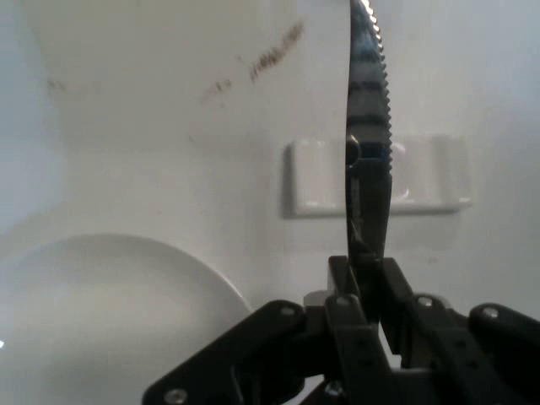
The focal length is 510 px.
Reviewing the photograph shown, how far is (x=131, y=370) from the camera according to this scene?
28.4 centimetres

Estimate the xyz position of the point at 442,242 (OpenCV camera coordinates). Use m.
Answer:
(0.103, 0.025, 0.308)

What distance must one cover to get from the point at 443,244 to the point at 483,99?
0.306ft

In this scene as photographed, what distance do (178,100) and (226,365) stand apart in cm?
22.0

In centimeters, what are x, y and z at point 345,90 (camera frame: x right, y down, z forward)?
(4.6, -6.8, 31.2)

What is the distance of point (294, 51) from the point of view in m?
0.31

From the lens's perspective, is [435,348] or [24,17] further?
[24,17]

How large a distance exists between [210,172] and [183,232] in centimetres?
3.9

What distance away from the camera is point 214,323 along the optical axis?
0.28m

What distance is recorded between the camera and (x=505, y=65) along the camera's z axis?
321 millimetres

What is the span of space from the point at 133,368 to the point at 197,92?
16.2 centimetres

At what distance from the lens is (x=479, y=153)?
315 millimetres

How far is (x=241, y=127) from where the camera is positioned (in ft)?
1.00

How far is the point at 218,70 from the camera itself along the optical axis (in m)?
0.31

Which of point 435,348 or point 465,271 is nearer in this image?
point 435,348

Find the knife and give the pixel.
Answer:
(369, 127)

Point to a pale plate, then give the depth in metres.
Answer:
[101,312], 0.286 metres

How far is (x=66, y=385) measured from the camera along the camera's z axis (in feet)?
0.92

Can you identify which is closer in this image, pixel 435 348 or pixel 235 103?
pixel 435 348
